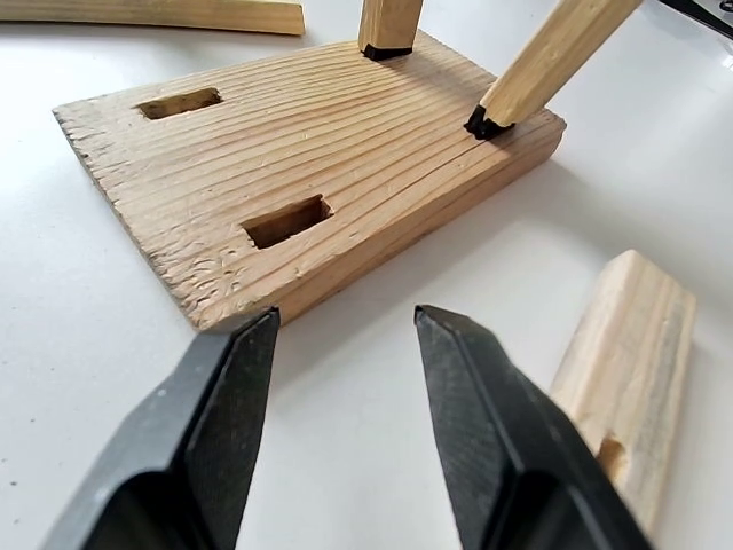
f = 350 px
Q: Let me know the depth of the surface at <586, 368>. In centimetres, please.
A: 12.5 centimetres.
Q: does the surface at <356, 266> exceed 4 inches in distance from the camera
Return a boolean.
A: True
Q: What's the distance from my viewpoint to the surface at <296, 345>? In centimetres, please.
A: 13.5 centimetres.
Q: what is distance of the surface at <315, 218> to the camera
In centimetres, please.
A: 15.3 centimetres.
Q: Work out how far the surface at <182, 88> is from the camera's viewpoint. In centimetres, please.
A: 16.8 centimetres.
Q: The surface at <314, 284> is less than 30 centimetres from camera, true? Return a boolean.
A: True
